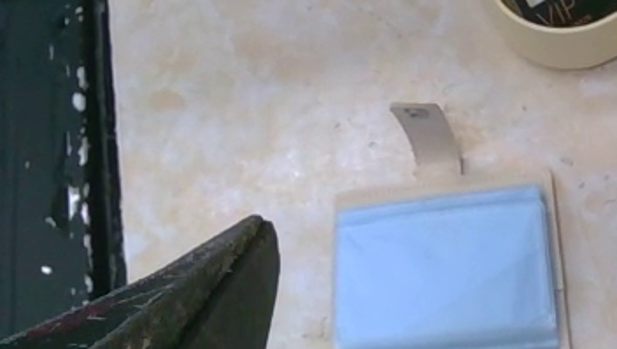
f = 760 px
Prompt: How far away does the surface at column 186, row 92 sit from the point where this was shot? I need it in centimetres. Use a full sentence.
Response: The depth of the surface at column 186, row 92 is 43.1 cm.

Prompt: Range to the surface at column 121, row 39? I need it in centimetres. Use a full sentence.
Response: The camera is separated from the surface at column 121, row 39 by 46.3 cm.

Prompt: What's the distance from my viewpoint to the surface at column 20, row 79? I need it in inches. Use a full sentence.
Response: The surface at column 20, row 79 appears at a camera distance of 18.6 in.

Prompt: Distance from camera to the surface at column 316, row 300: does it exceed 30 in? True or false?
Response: false

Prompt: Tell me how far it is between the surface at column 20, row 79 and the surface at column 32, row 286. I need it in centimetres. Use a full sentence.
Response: The vector from the surface at column 20, row 79 to the surface at column 32, row 286 has a length of 12.7 cm.

